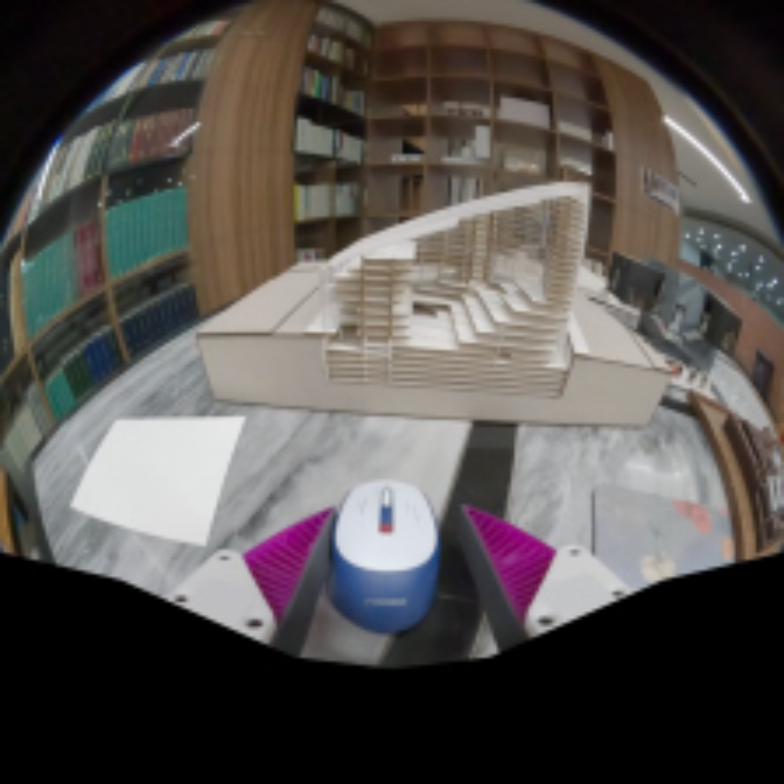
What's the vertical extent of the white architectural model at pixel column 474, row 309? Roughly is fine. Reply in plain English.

In this pose, the height of the white architectural model at pixel column 474, row 309 is 22cm.

